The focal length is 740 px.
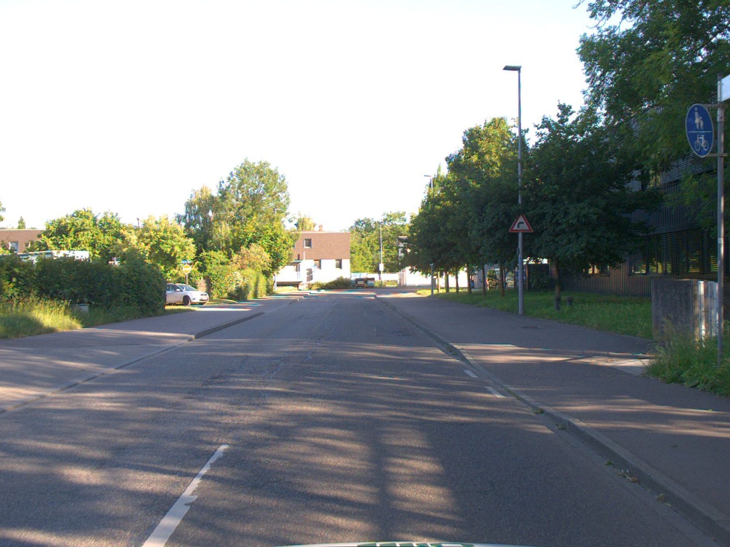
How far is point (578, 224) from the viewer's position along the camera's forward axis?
25.6m

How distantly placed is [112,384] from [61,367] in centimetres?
240

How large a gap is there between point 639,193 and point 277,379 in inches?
840

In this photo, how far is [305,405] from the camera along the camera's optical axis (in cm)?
843

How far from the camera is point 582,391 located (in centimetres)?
910

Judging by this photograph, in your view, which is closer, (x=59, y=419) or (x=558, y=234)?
(x=59, y=419)

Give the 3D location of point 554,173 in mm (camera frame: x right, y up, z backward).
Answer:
(6483, 3273, -25117)

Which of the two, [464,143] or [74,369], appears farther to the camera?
[464,143]

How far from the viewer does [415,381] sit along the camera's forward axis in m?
10.4

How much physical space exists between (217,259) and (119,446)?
59741 mm

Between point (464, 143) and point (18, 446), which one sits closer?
point (18, 446)

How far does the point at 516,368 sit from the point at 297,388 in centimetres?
395

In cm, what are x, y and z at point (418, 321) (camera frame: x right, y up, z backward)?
(177, -150, -2423)

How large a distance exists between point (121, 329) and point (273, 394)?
39.7ft

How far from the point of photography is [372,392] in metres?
9.38

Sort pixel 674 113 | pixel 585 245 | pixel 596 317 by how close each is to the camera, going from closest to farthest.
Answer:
pixel 674 113
pixel 596 317
pixel 585 245

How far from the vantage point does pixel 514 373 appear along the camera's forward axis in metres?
11.4

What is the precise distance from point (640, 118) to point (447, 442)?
16.9 meters

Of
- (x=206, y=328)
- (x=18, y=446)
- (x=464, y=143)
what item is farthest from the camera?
(x=464, y=143)

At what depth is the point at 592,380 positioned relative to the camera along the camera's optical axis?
32.9 ft

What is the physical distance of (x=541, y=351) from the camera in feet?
45.5

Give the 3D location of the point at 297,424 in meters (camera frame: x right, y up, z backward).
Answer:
(-0.66, -1.42, -7.26)

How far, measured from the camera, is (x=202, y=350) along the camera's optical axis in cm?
1523
